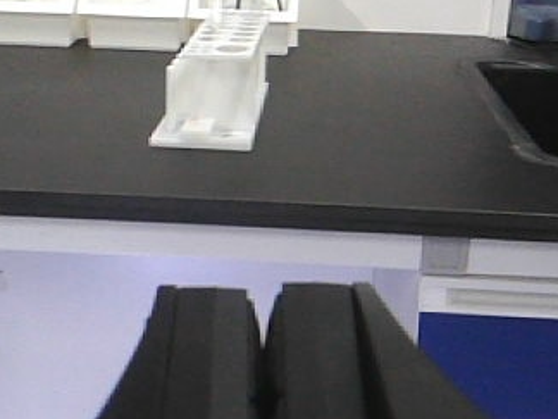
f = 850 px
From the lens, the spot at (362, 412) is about 95 millimeters away.
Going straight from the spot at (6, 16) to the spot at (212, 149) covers 538 millimeters.
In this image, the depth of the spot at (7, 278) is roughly 1135 millimeters.
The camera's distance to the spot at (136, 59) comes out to 1150 millimeters.
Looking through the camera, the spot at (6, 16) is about 1189 millimeters away.
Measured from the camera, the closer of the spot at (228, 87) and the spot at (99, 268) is the spot at (228, 87).
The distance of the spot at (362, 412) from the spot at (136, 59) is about 1097 millimeters.
